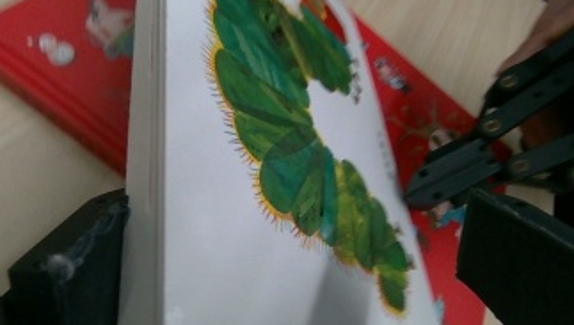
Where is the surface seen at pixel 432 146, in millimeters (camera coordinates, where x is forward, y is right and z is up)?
(226, 84, 9)

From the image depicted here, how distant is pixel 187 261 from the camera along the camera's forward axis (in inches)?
3.36

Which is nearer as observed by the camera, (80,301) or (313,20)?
(80,301)

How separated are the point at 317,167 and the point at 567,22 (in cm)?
13.7

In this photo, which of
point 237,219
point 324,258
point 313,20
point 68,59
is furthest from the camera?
point 313,20

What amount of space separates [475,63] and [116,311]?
0.32 meters

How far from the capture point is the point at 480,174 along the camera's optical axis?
169 millimetres

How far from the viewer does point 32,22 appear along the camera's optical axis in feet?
0.48

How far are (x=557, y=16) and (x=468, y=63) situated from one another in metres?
0.13

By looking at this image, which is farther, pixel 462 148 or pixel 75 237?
pixel 462 148

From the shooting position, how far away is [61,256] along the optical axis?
5.8cm

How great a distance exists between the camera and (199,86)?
11.1cm

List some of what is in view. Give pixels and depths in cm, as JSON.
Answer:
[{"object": "red book", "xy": [70, 93], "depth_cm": 14.1}, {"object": "green caterpillar", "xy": [274, 173], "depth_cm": 12.0}]

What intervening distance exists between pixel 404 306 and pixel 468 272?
5.9cm

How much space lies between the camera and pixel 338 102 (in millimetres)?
176

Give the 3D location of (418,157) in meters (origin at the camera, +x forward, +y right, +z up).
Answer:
(0.217, 0.072, 0.003)

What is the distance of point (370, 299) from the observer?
0.13 metres

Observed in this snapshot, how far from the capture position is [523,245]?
0.261 ft
